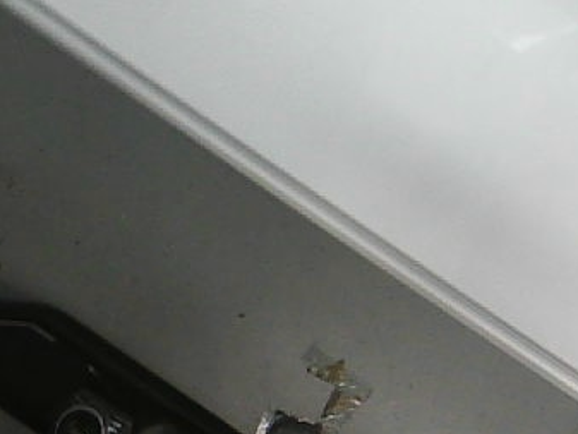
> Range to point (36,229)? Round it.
Roughly 114 cm.
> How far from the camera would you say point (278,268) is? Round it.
Roughly 111 cm.
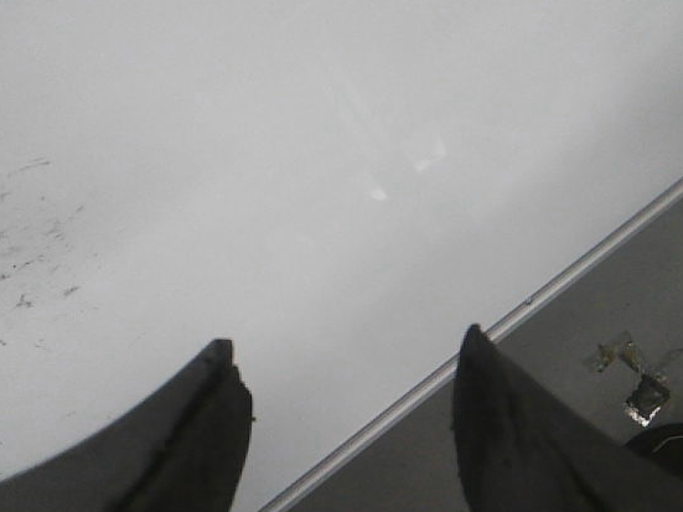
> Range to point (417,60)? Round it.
Roughly 32 cm.
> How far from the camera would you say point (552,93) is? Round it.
Roughly 36 cm.
